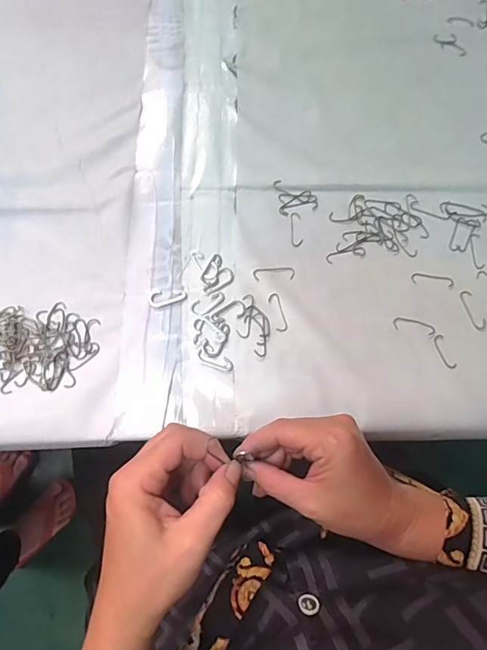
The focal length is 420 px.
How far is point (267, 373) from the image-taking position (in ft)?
1.303

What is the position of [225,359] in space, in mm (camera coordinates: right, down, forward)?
(-17, 33, 400)

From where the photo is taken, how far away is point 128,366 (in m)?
0.393

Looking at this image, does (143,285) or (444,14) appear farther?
(444,14)

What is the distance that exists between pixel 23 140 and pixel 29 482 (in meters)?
0.928

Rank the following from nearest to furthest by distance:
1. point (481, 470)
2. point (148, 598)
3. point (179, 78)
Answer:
point (148, 598) < point (179, 78) < point (481, 470)

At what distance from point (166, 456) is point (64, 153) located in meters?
0.363

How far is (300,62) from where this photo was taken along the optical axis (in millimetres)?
511

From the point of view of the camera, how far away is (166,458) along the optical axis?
25.7cm

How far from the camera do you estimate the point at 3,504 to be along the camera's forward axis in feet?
3.434

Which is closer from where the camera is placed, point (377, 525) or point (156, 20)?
point (377, 525)

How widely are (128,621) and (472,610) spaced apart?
0.175m

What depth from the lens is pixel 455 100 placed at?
49.6cm

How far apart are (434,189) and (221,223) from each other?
238 millimetres

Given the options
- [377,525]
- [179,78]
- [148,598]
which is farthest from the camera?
[179,78]

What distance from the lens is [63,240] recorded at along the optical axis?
0.429m

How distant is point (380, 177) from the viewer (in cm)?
46.3

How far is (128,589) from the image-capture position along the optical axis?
22.8 centimetres

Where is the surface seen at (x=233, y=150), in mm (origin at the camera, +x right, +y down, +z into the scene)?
(-11, -194, 472)

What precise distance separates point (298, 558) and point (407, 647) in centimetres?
10.1

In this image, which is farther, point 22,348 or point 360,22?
point 360,22

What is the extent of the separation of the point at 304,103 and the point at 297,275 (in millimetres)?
217

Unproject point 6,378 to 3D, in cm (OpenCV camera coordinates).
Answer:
(-21.7, 4.9, 38.7)
